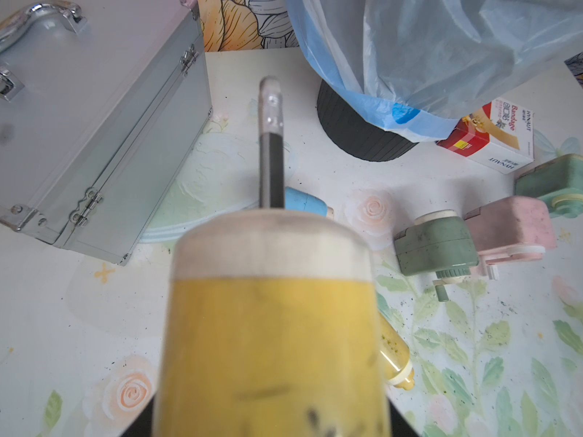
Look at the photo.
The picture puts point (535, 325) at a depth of 38.5 cm.
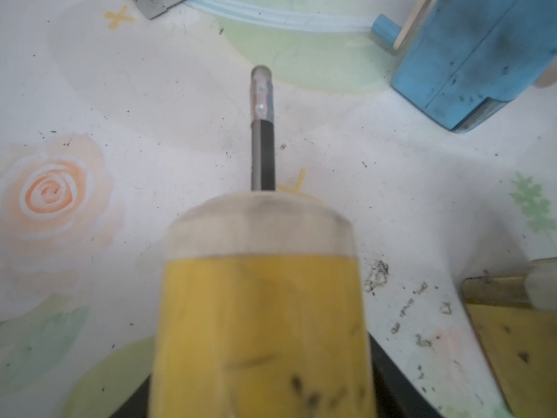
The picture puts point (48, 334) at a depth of 11.2 cm.
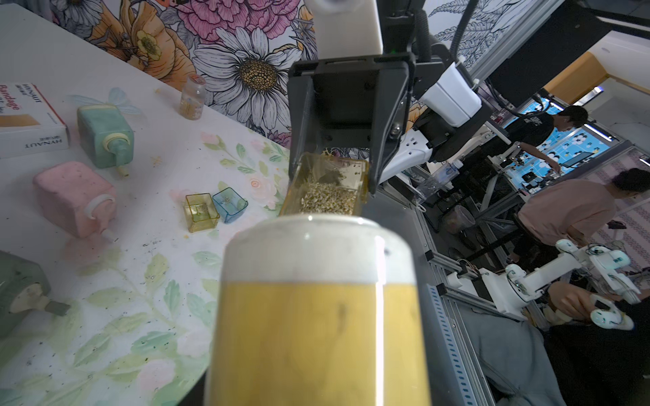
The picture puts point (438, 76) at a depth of 26.7 cm.
